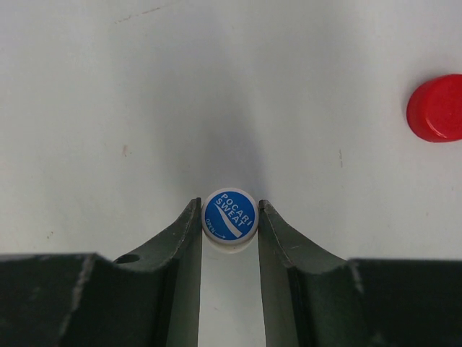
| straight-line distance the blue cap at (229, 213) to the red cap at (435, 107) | 0.108m |
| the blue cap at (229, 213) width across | 0.025m |
